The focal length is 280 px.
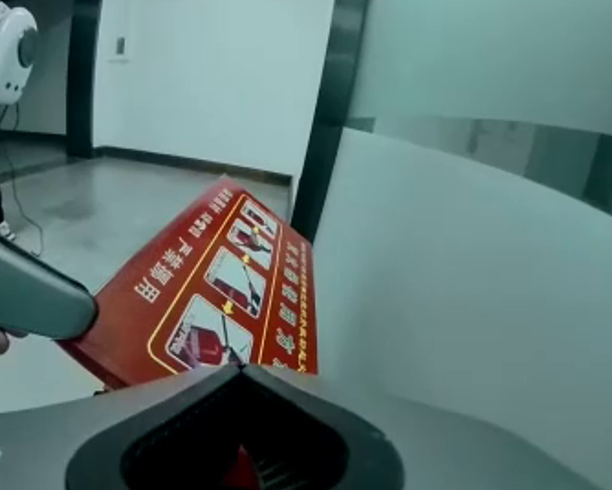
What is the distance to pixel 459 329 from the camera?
0.872ft

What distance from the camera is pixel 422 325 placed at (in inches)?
13.05

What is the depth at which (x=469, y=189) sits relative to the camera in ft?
0.946

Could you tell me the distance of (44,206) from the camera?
1.399 meters

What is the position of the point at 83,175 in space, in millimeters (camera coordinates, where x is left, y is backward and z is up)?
(2170, -2102, 694)

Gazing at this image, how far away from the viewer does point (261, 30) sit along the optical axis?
7.918 feet

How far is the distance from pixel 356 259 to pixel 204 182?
2.473 m

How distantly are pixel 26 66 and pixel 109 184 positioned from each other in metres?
1.613

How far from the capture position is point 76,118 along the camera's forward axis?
98.44 inches

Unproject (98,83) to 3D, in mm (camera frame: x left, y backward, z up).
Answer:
(2502, -2477, 2055)

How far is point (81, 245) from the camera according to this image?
1.191 m

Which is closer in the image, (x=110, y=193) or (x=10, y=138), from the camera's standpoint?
(x=110, y=193)

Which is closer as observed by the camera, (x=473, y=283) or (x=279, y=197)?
(x=473, y=283)

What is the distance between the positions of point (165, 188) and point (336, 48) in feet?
6.699

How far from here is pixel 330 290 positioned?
2.558ft

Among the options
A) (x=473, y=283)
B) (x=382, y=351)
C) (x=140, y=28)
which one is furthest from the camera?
(x=140, y=28)

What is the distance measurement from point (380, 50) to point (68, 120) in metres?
3.853

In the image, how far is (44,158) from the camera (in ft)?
7.382

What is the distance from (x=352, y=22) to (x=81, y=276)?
1.533 m

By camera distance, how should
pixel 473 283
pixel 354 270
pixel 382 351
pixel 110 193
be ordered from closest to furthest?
pixel 473 283
pixel 382 351
pixel 354 270
pixel 110 193

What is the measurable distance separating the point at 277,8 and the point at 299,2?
23.6cm

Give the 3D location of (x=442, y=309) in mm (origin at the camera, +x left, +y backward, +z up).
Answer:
(-152, -301, -70)

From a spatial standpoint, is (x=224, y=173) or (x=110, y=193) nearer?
(x=110, y=193)
